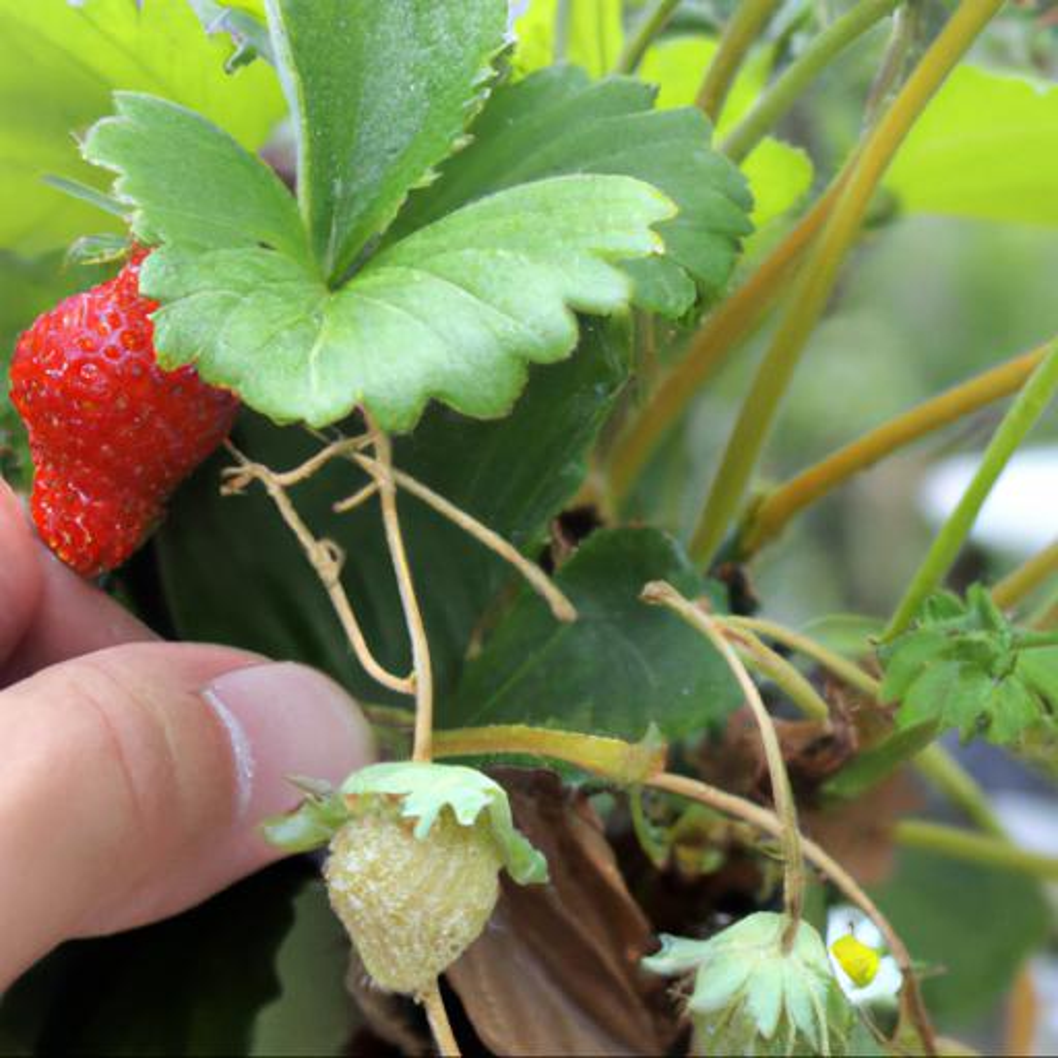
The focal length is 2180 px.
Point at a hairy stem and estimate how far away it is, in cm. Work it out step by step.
Location: (765, 734)
Edges: (662, 581), (794, 937)
Apparent size = √((794 - 662)² + (937 - 581)²) = 380 px
Actual size ≈ 3.9 cm
Depth = focal length · actual size / apparent size = 2180 · 3.9 / 380 = 22.4 cm
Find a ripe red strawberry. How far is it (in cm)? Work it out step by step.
Location: (106, 424)
Edges: (110, 569), (131, 259)
Apparent size = √((131 - 110)² + (569 - 259)²) = 311 px
Actual size ≈ 3.6 cm
Depth = focal length · actual size / apparent size = 2180 · 3.6 / 311 = 25.2 cm
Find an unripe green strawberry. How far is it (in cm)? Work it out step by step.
Location: (412, 893)
Edges: (393, 990), (443, 811)
Apparent size = √((443 - 393)² + (990 - 811)²) = 186 px
Actual size ≈ 1.8 cm
Depth = focal length · actual size / apparent size = 2180 · 1.8 / 186 = 21.1 cm
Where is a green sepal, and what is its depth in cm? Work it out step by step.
Location: (457, 800)
Edges: (368, 767), (546, 860)
Apparent size = √((546 - 368)² + (860 - 767)²) = 201 px
Actual size ≈ 1.9 cm
Depth = focal length · actual size / apparent size = 2180 · 1.9 / 201 = 20.6 cm
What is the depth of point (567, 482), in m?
0.270
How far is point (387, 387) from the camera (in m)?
0.220
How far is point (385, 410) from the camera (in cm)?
21.9
